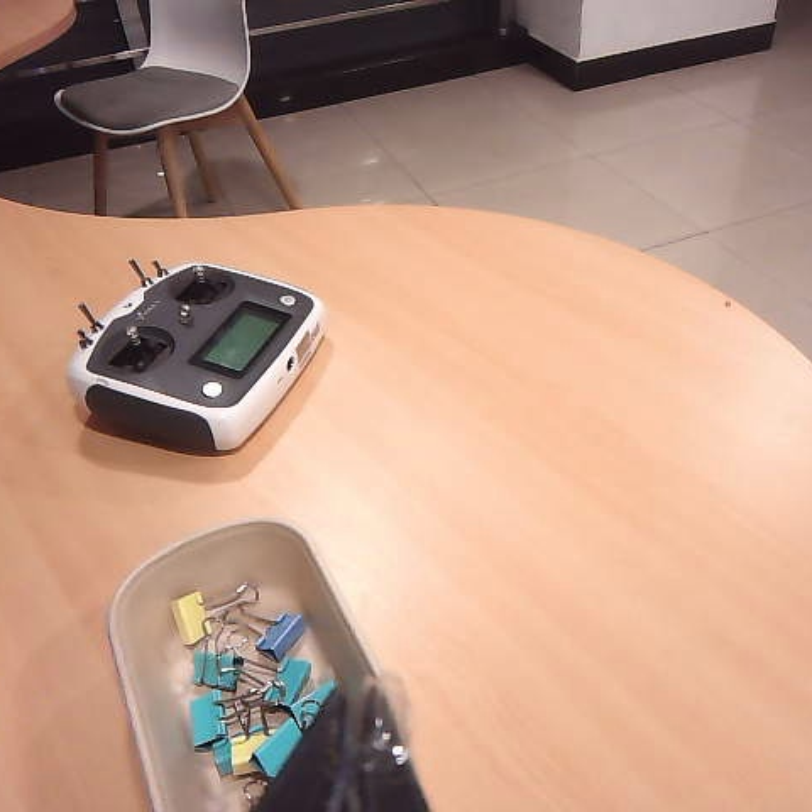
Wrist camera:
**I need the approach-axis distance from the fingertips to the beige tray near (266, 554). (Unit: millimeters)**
Roughly 276 mm ahead of the tips.

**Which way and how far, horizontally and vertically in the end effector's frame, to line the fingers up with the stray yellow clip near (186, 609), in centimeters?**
Move the gripper 13.0 cm left and 25.0 cm down.

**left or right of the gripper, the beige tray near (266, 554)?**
Left!

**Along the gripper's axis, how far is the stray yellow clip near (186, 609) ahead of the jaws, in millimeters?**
About 250 mm.

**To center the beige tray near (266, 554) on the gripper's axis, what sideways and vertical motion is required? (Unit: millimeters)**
The in-plane displacement from the gripper axis to the beige tray near (266, 554) amounts to 88 mm left and 231 mm down.

